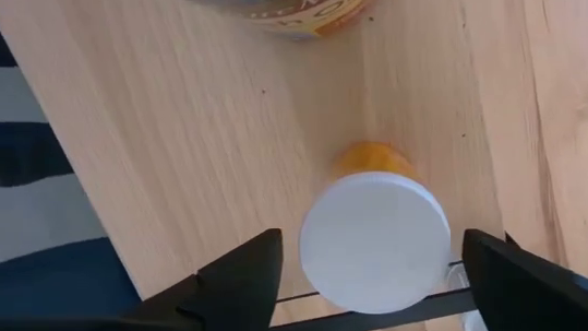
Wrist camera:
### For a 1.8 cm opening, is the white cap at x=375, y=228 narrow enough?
No.

